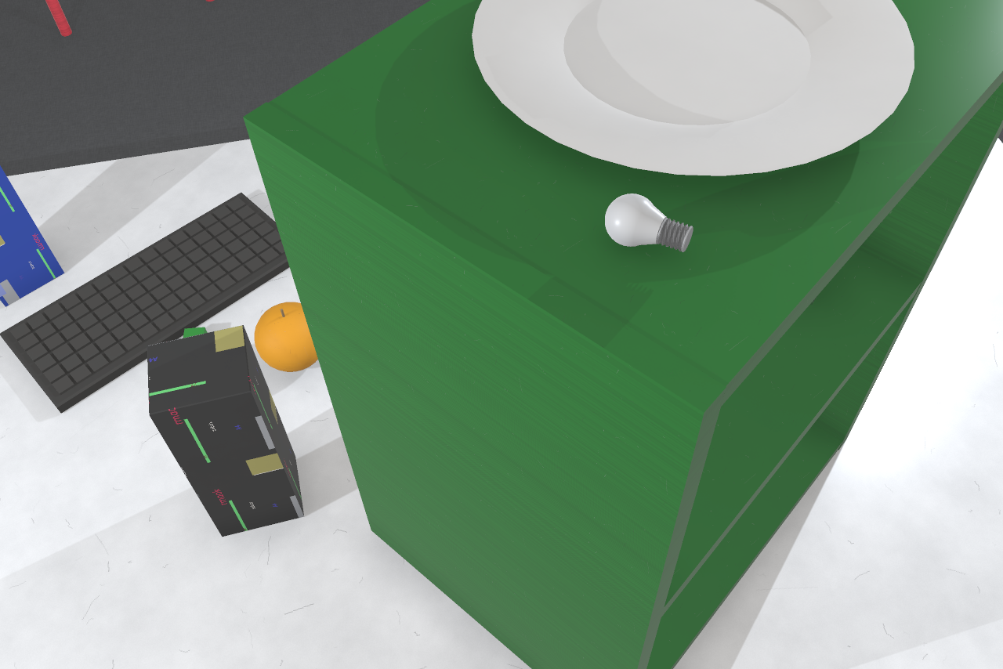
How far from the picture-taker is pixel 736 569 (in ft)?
2.543

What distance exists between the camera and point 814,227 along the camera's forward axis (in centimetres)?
40.4

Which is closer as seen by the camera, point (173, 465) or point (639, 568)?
point (639, 568)

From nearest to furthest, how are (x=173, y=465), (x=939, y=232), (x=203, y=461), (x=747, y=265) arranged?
(x=747, y=265) → (x=939, y=232) → (x=203, y=461) → (x=173, y=465)

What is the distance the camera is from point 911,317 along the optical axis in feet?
3.134

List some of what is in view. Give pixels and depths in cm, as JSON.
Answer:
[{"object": "box", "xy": [224, 429], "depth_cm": 70.4}]

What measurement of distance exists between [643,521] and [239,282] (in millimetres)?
673

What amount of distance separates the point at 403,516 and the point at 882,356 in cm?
40.7

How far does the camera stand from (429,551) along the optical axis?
28.95 inches

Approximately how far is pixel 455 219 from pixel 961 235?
81.4 centimetres

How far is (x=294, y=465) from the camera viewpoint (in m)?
0.844

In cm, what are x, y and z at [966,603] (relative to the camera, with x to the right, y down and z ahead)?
(38.7, 22.4, 76.7)

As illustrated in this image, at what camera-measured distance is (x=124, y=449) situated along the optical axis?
88.4cm

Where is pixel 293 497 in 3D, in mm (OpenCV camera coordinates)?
(-181, 142, 803)

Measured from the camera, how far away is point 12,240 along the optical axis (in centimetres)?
96.0

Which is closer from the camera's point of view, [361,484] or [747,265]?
[747,265]

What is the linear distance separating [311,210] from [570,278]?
15.9 centimetres

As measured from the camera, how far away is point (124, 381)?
93.3cm
